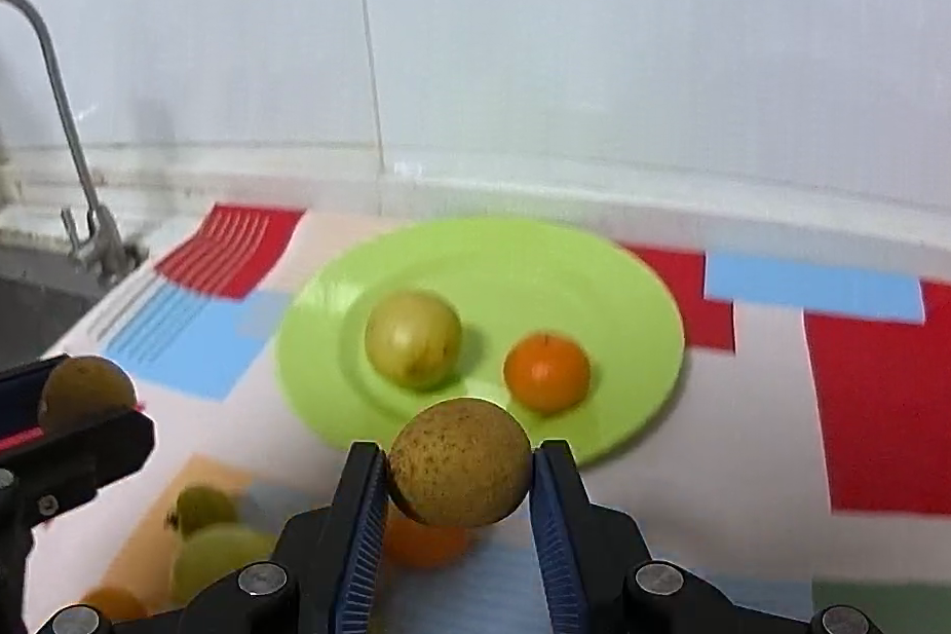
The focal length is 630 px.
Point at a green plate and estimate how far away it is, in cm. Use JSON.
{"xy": [514, 280], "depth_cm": 39.3}
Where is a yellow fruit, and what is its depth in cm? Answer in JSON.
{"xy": [411, 335], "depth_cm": 30.2}
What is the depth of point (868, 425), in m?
0.277
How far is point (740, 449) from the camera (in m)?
0.279
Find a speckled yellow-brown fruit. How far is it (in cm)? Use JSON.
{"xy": [457, 460], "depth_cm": 11.1}
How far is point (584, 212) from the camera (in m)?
0.416
